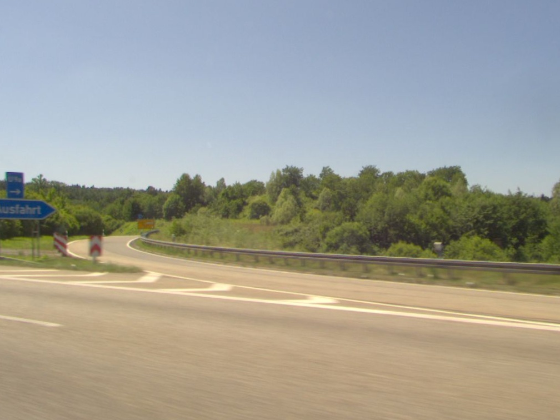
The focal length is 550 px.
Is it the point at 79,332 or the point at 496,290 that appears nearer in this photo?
the point at 79,332

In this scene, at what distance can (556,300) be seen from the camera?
1296 centimetres

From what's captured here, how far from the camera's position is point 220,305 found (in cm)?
1033

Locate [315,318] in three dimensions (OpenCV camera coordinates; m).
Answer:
(0.60, 1.71, 8.86)

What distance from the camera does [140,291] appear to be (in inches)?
497

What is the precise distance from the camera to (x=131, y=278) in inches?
637

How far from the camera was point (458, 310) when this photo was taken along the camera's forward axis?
9.93m

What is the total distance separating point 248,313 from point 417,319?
9.53 feet

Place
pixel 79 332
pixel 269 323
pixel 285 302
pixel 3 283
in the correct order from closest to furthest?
pixel 79 332 → pixel 269 323 → pixel 285 302 → pixel 3 283

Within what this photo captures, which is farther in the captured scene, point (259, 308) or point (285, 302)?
point (285, 302)

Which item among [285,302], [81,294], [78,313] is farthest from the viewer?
[81,294]

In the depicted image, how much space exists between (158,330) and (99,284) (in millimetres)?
6870

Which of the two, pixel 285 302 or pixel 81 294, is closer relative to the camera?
pixel 285 302

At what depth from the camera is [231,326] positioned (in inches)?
322

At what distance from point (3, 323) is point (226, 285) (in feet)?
20.6

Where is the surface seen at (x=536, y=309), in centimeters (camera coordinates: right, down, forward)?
(508, 188, 1047)

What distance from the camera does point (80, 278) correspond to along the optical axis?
15948 mm

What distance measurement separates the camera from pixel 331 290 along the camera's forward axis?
13165 millimetres

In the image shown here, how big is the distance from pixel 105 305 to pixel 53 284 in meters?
4.57

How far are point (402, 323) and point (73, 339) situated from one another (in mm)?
4786

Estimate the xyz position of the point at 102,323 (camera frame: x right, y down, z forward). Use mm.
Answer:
(-2705, 1674, 8506)

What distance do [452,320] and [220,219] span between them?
56.3m

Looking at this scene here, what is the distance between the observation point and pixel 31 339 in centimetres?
738
